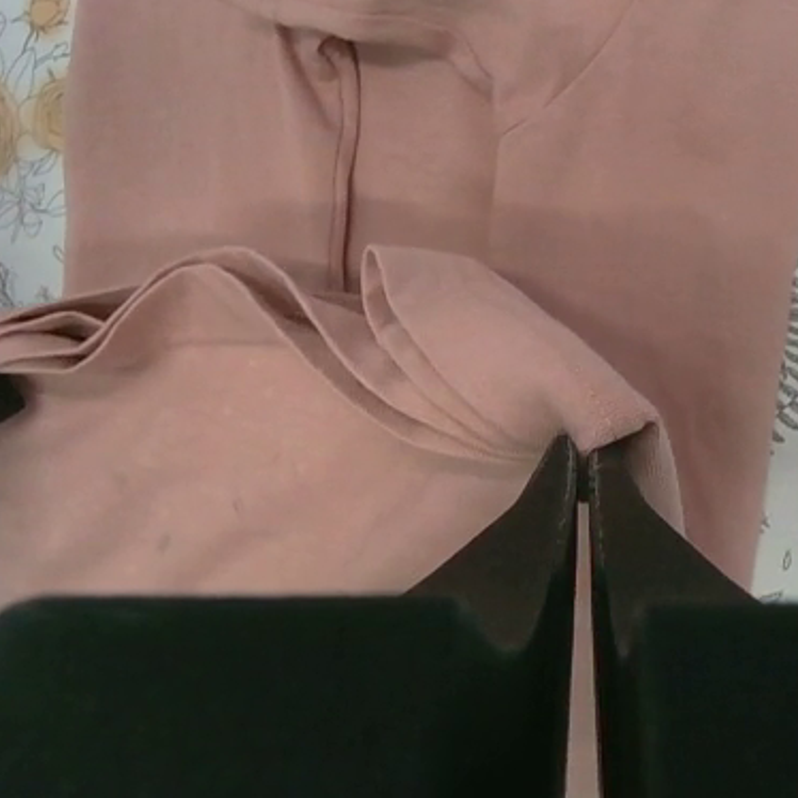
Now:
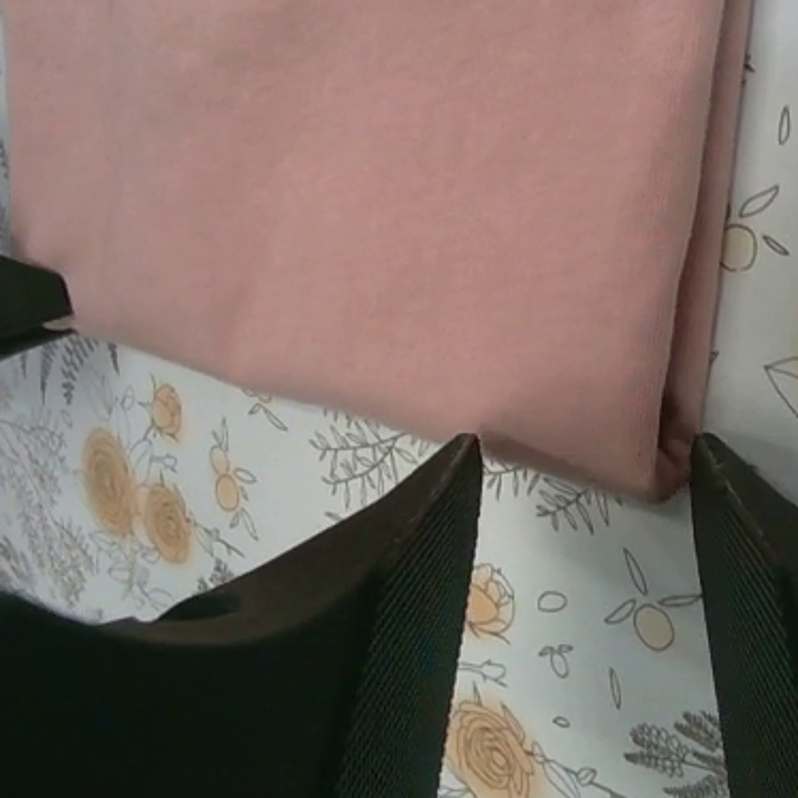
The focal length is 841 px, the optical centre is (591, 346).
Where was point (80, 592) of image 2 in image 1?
out of view
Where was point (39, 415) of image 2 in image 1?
out of view
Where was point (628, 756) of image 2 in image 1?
out of view
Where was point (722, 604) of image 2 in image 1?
on the gripper
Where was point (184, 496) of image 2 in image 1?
hidden
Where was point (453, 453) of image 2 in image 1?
on the gripper
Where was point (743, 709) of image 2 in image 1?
on the gripper
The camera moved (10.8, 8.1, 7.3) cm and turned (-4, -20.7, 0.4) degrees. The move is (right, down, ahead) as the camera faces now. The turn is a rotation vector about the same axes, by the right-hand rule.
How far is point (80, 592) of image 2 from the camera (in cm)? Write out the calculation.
In image 1: out of view, so can't triangulate
Depth by eye ≈ 32.7 cm
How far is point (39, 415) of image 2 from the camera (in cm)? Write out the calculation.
In image 1: out of view, so can't triangulate
Depth by eye ≈ 33.0 cm
